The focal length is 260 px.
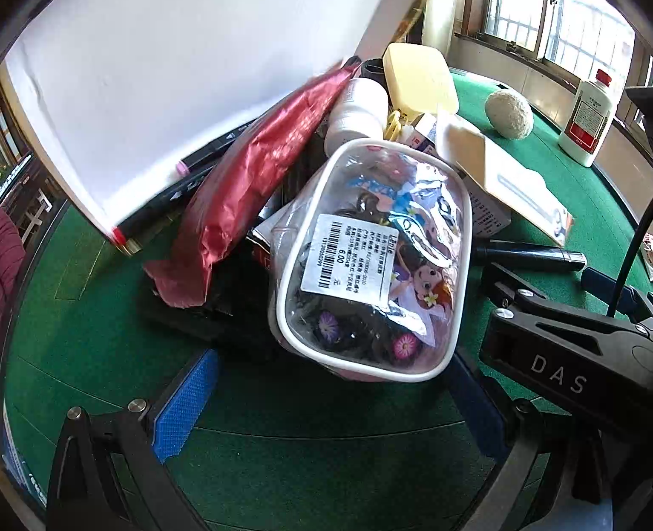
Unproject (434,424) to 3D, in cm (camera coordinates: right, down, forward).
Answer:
(4.9, 7.1, 9.5)

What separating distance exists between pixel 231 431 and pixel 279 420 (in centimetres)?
2.4

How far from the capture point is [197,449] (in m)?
0.088

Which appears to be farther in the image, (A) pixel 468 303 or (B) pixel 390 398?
(A) pixel 468 303

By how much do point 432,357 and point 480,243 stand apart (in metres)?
0.086

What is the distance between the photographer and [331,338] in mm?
82

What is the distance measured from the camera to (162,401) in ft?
0.200

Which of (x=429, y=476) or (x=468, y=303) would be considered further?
(x=468, y=303)

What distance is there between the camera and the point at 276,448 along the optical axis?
9.1 centimetres

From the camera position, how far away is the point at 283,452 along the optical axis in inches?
3.55

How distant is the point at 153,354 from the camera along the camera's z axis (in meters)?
0.113

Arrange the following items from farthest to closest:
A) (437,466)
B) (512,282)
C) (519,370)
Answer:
(512,282)
(437,466)
(519,370)

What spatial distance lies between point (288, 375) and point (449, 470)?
0.291 feet

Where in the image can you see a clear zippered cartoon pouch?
(369, 259)

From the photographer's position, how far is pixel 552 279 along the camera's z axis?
13.3 centimetres

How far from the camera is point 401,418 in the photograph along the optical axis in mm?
98

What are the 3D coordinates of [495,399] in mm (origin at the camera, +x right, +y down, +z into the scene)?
(54, 42, 62)
